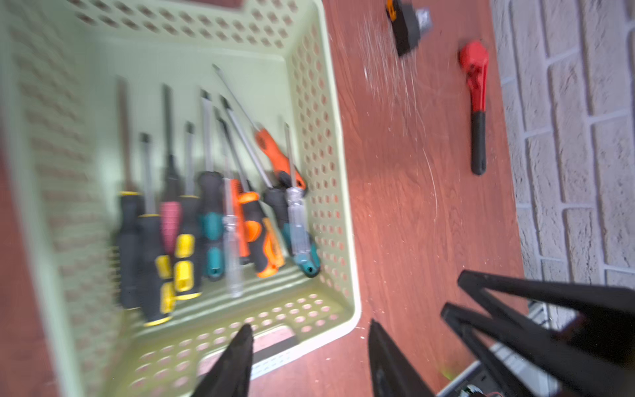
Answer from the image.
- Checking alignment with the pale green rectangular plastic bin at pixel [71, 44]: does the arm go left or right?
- Left.
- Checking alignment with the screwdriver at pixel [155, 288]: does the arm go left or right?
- Left.
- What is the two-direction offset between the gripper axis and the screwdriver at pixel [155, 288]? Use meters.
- 0.128 meters left, 0.051 meters down.
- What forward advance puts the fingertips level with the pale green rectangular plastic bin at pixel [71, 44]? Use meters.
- Approximately 0.158 meters.
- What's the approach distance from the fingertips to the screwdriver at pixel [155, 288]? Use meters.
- Approximately 0.068 meters.
